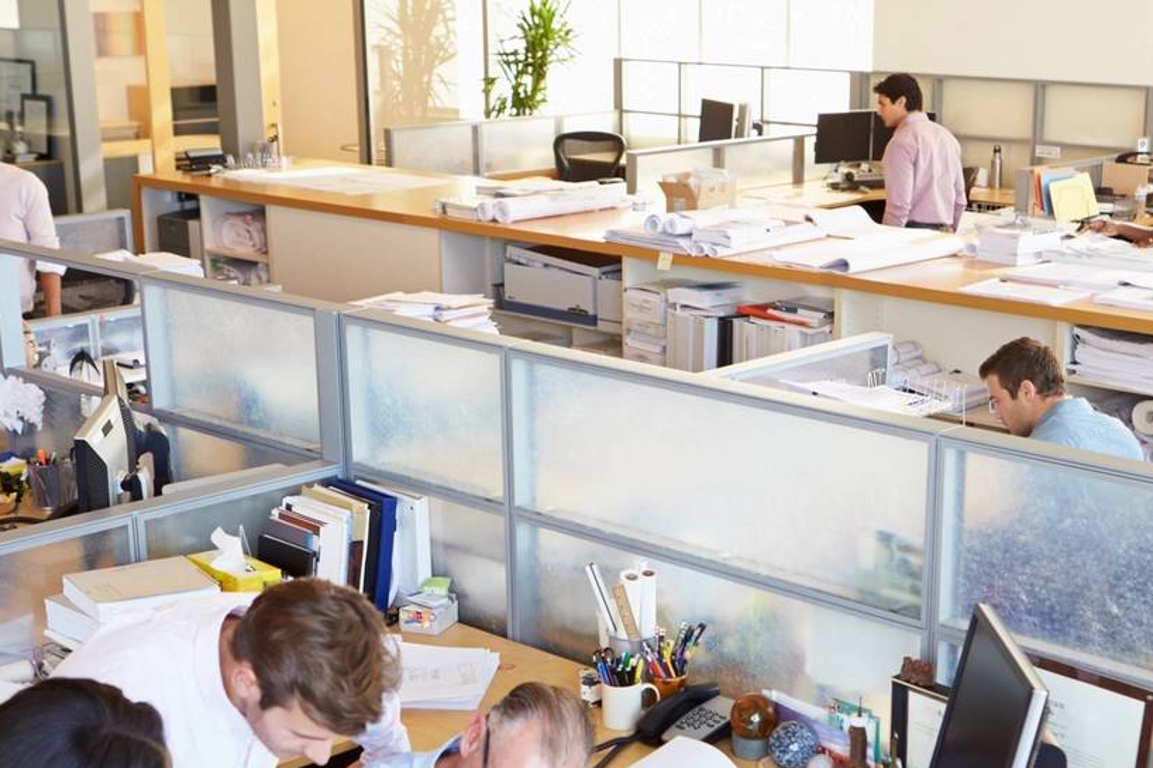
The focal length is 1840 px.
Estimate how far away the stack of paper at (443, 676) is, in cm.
350.4
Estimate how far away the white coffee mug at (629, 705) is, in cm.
330.3
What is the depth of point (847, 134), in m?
10.02
